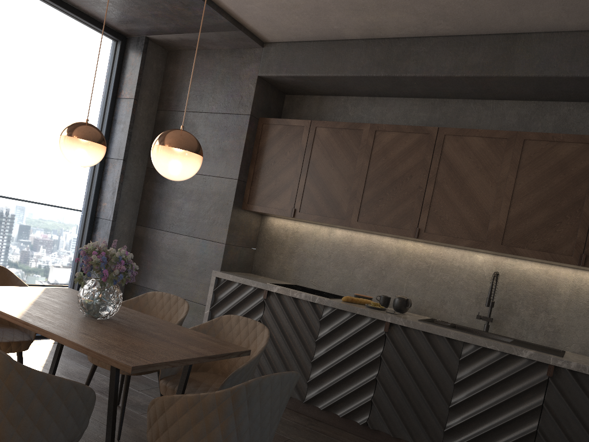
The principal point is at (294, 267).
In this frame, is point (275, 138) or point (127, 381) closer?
point (127, 381)

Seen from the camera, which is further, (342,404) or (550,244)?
(342,404)

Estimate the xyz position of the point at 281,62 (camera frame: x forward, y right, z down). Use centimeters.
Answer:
(448, -11, -181)

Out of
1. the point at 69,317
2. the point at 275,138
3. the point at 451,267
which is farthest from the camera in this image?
the point at 275,138

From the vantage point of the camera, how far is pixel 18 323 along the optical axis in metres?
2.25

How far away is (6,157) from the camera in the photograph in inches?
169

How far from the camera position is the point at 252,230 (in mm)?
4982

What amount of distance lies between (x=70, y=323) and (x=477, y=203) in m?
2.83

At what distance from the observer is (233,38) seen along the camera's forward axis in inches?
178

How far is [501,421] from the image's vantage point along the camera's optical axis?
3322mm

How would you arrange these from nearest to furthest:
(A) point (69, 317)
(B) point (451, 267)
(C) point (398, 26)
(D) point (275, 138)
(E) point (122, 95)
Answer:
1. (A) point (69, 317)
2. (C) point (398, 26)
3. (B) point (451, 267)
4. (D) point (275, 138)
5. (E) point (122, 95)

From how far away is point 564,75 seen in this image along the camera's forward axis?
11.0 feet

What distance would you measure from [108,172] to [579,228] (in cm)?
413

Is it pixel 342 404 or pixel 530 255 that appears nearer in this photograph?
pixel 530 255

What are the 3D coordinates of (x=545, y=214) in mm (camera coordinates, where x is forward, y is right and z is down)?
(3478, 1719, -360)

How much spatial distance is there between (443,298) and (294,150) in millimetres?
1813

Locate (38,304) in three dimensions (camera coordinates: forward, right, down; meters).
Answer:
(2.61, -1.31, 0.19)

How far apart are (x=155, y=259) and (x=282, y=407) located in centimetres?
340

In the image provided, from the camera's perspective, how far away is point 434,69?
3.78 meters

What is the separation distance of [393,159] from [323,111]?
1.08m

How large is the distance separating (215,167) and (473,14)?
2.50 m

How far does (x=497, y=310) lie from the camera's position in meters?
3.92

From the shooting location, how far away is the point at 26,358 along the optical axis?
410 cm
